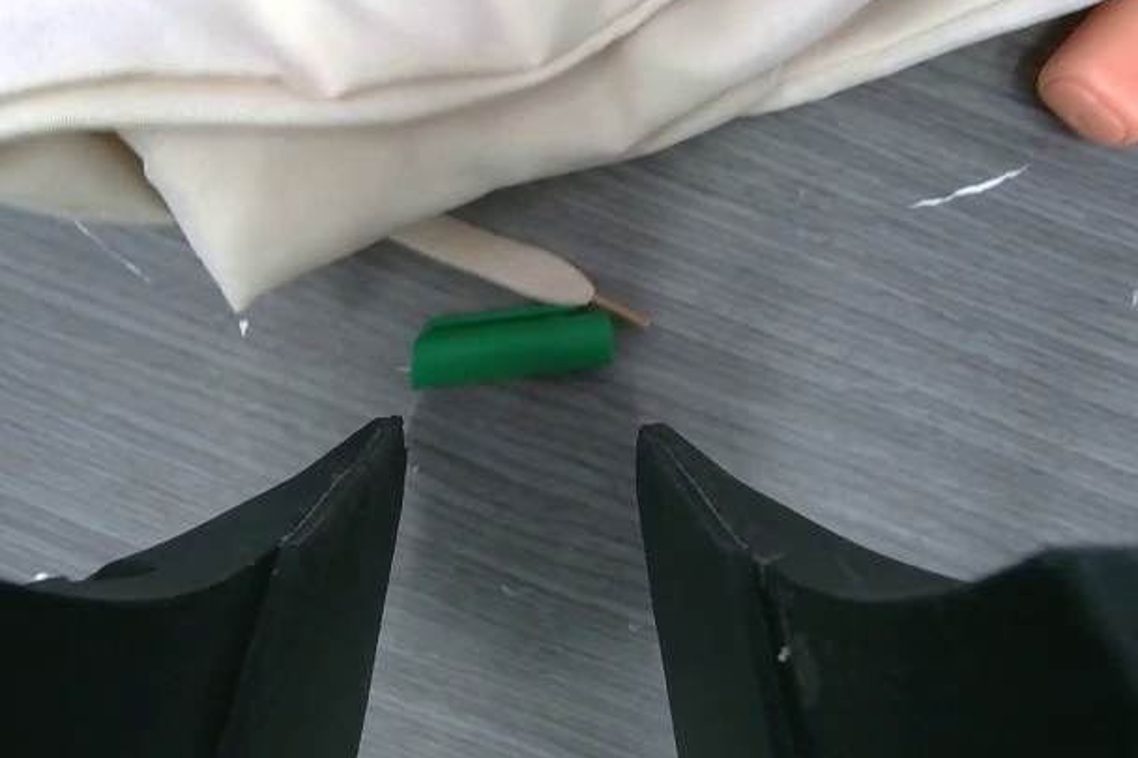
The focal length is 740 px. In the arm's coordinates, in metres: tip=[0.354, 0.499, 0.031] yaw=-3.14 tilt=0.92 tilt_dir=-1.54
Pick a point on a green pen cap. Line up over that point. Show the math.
Green pen cap: at (478, 349)
Going straight down, the gripper lands at: (520, 433)
Error right in the image ≈ -0.008 m
Error up in the image ≈ 0.018 m
Image right, in the arm's axes = (cos(yaw), sin(yaw)) = (cos(-3.14), sin(-3.14)) = (-1.000, -0.002)
Image up, in the arm's axes = (-sin(yaw), cos(yaw)) = (0.002, -1.000)
Move = error right × image right + error up × image up = -0.008 × (-1.000, -0.002) + 0.018 × (0.002, -1.000) = (0.008, -0.018) m
New position = tip + move = (0.354, 0.499) + (0.008, -0.018) = (0.362, 0.481) m
Length of the move = √(0.008² + (-0.018)²) = 0.01970 m
Lined up to begin with (within 0.02 m)? 0.01970 < 0.02, so yes
